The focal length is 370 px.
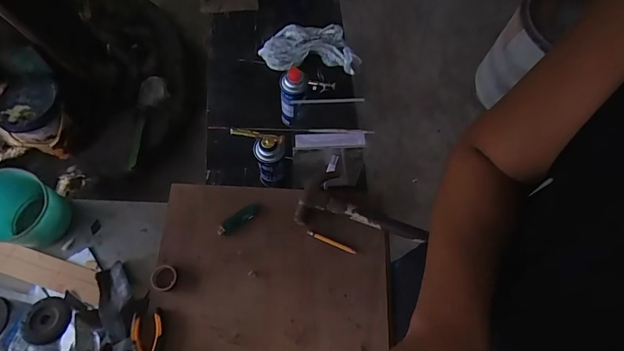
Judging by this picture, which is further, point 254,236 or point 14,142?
point 14,142

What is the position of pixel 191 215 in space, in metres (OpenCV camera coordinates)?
(-0.227, 0.076, 0.693)

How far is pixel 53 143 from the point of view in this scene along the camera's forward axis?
1282mm

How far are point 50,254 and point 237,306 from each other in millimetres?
360

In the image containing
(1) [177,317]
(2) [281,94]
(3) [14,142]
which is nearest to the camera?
(1) [177,317]

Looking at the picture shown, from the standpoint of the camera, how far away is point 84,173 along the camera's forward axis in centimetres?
137.0

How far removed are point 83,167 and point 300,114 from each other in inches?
36.32

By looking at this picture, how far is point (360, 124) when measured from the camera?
144.6 cm

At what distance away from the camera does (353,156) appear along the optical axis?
787mm

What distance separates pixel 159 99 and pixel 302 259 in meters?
1.087

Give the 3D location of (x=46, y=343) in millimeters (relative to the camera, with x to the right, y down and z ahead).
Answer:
(-444, 282, 615)

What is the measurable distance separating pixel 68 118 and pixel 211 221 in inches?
34.11

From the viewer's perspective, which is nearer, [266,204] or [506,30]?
[266,204]

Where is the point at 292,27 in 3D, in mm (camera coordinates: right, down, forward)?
(-57, -434, 1072)

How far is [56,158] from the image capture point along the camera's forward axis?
1.388 meters

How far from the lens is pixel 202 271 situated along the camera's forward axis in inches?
26.01

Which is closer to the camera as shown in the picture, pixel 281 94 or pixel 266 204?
pixel 266 204

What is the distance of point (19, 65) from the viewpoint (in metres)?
1.198

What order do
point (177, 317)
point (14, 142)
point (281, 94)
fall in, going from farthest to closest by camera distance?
point (14, 142) > point (281, 94) > point (177, 317)

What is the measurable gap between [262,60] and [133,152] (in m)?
0.662

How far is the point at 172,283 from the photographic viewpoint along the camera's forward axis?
0.642m

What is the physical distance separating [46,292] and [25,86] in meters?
0.926

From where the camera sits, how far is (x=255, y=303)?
2.131 feet
